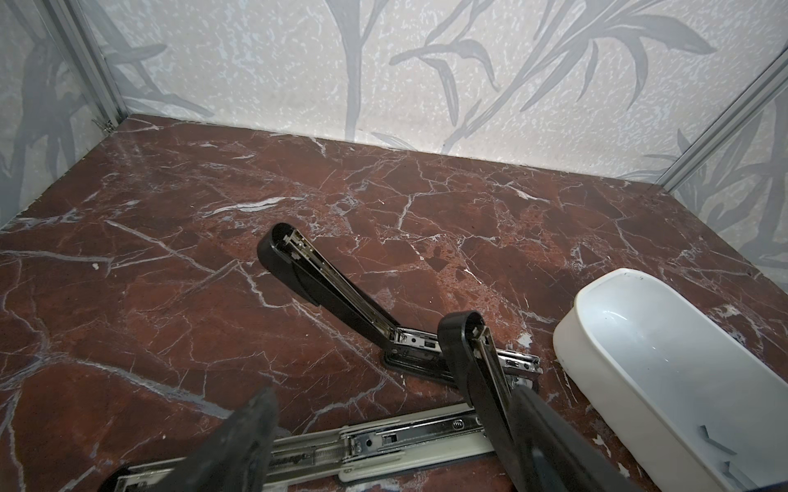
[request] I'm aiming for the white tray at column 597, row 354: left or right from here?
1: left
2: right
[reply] 2
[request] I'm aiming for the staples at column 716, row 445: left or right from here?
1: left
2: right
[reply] 2
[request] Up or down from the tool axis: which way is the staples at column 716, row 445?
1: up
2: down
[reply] 2
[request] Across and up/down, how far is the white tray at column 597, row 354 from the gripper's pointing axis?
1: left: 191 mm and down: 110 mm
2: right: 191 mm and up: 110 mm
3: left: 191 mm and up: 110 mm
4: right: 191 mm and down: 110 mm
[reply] 4
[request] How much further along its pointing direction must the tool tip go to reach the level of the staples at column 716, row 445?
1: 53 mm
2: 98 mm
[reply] 2
